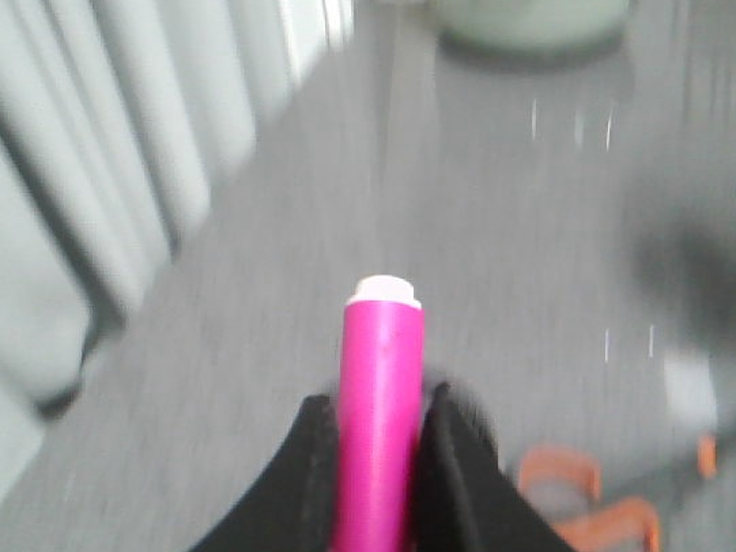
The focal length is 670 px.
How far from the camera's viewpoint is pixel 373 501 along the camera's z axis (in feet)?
0.34

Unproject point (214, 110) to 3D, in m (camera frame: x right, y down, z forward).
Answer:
(-0.155, -0.166, 0.676)

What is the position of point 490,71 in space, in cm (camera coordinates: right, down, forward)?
(13.8, -23.1, 74.9)

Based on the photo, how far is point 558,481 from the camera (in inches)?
14.25

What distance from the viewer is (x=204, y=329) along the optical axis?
0.49m

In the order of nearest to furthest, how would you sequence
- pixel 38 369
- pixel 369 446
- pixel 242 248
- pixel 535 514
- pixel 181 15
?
pixel 535 514
pixel 369 446
pixel 38 369
pixel 242 248
pixel 181 15

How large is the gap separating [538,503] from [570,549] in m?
0.30

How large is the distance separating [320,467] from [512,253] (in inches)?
17.46

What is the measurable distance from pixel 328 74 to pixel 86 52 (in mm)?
358

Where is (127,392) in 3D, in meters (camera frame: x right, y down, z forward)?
(-0.158, 0.076, 0.448)

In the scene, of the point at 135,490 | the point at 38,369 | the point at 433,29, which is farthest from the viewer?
the point at 433,29

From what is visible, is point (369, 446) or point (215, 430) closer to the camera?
point (369, 446)

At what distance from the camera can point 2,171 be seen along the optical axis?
41.8 cm

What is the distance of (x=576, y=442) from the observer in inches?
14.96

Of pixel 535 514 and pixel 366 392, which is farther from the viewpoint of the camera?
pixel 366 392

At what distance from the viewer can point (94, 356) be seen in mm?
510

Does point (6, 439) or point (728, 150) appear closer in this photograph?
point (6, 439)

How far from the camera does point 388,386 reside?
112mm

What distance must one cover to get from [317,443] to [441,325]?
373mm

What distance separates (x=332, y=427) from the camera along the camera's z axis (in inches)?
3.94

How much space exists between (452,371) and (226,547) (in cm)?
36.7

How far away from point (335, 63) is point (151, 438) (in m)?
0.54

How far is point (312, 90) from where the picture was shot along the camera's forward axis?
76.6 centimetres
